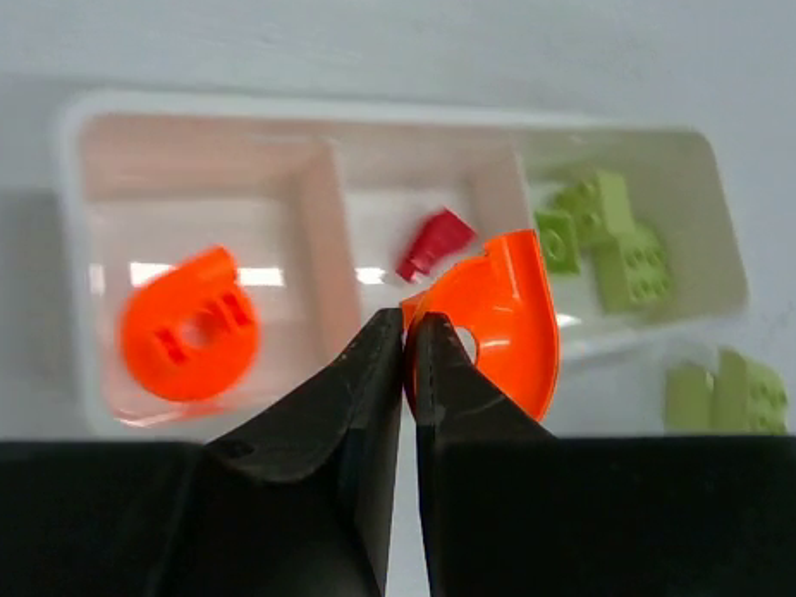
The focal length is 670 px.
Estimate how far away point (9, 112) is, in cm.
22.6
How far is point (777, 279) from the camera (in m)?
0.451
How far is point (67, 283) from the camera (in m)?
0.223
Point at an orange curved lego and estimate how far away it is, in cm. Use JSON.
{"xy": [189, 329], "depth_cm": 22.5}
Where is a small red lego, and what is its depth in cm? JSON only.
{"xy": [446, 234], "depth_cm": 28.7}
